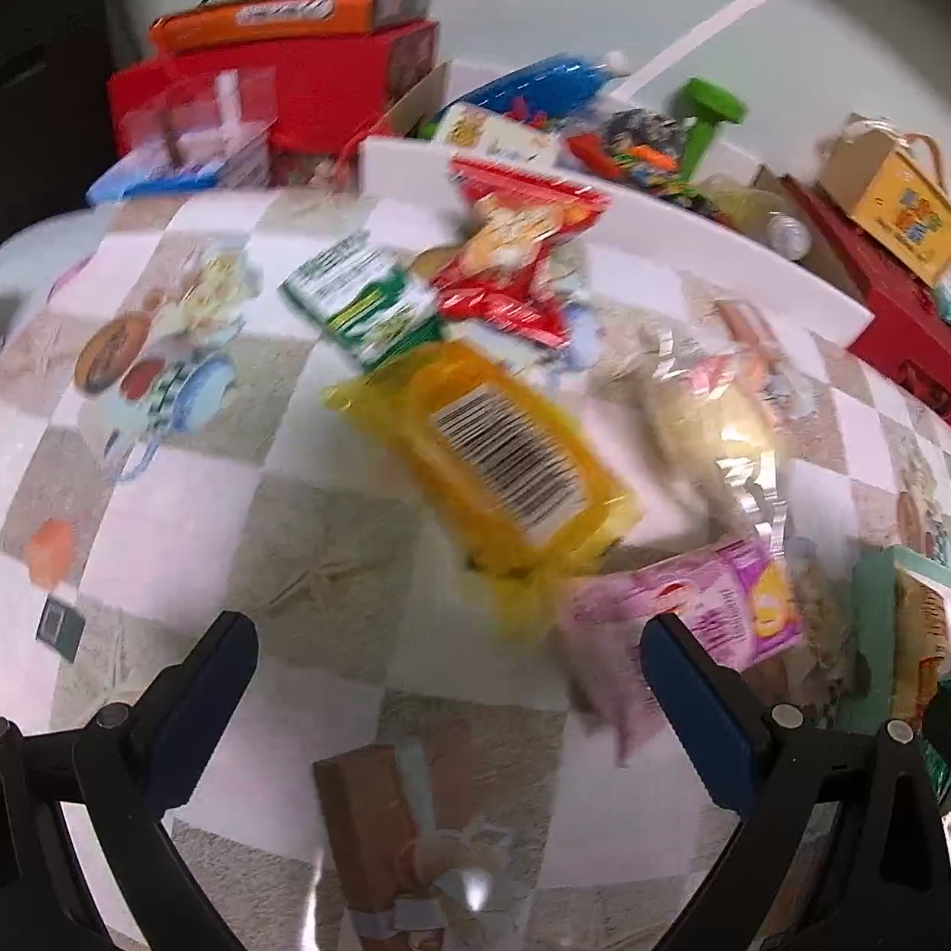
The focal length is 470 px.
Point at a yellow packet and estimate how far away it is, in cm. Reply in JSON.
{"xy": [495, 457], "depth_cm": 12.9}
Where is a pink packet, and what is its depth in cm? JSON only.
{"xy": [730, 592], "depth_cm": 13.3}
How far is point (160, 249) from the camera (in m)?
0.213
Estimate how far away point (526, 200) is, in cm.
17.4
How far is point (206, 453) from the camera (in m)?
0.170
